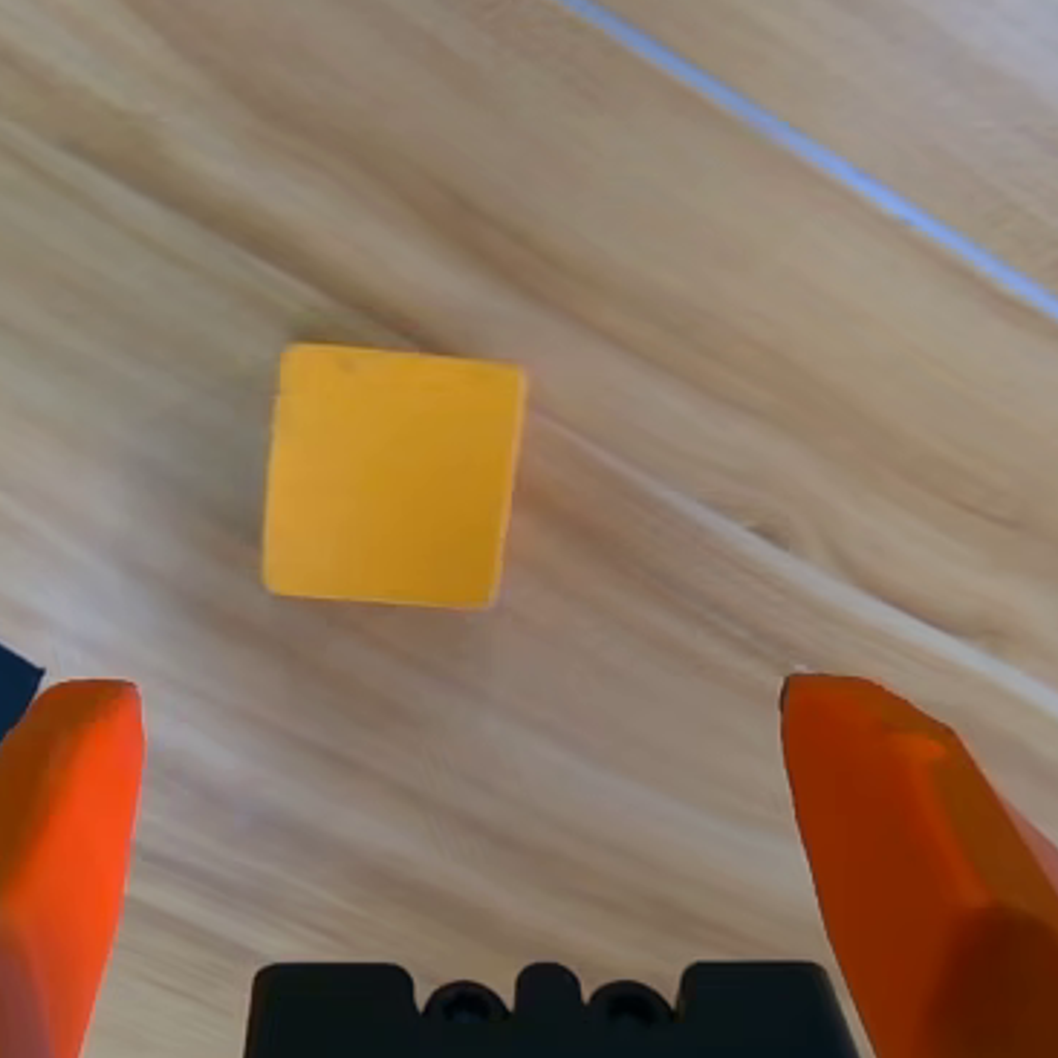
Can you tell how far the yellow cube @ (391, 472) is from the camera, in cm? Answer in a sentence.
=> Looking through the camera, the yellow cube @ (391, 472) is about 17.7 cm away.
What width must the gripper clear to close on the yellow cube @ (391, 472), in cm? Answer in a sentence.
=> Width-wise, the yellow cube @ (391, 472) comes in at 3.9 cm.
